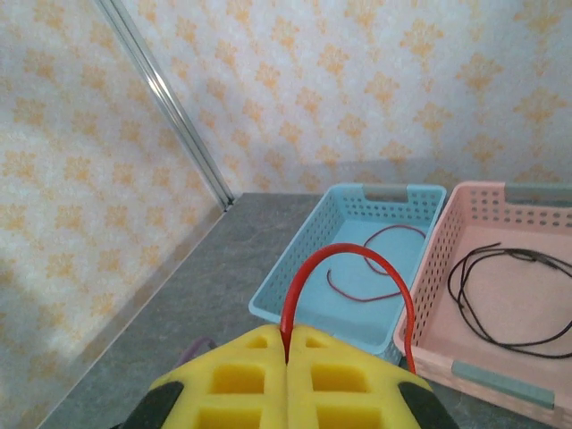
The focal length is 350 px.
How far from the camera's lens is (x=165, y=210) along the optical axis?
85.2cm

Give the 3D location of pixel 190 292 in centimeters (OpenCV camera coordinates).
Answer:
(-20.0, 16.4, 70.7)

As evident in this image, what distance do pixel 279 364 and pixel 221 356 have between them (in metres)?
0.013

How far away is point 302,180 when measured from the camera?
0.809 meters

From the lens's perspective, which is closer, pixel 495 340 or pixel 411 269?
pixel 495 340

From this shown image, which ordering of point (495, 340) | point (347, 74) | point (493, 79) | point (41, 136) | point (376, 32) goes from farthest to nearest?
point (41, 136) > point (347, 74) > point (376, 32) > point (493, 79) > point (495, 340)

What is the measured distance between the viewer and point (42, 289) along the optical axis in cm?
64.7

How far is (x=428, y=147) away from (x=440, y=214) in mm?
146

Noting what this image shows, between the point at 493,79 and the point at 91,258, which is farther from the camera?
the point at 91,258

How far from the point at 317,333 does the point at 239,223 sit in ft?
2.503

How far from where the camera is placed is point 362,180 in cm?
72.2

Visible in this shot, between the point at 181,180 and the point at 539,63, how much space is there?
2.452ft

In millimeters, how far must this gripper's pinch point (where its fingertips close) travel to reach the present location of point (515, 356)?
418

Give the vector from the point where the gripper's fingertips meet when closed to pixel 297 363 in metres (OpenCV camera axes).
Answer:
(0.001, -0.005, -0.023)

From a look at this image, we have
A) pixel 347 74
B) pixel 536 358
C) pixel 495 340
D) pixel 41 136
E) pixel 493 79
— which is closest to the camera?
pixel 536 358

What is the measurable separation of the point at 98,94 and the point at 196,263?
0.405 m

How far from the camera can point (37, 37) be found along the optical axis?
0.621 meters

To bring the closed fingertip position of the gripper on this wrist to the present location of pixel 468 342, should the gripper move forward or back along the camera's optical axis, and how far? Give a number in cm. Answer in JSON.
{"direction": "forward", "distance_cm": 33.2}

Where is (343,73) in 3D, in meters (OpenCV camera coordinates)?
(0.091, -0.233, 0.588)

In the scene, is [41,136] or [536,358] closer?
[536,358]

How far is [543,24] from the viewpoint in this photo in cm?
42.0

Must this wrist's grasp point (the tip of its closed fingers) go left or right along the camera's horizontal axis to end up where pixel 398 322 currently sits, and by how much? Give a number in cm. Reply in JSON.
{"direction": "right", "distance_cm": 12.2}

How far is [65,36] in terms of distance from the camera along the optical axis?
656 millimetres

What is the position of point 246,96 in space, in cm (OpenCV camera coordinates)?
(-9.0, -23.8, 72.4)

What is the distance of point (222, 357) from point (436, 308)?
18.33 inches

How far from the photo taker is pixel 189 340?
0.607 m

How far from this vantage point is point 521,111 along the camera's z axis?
19.42 inches
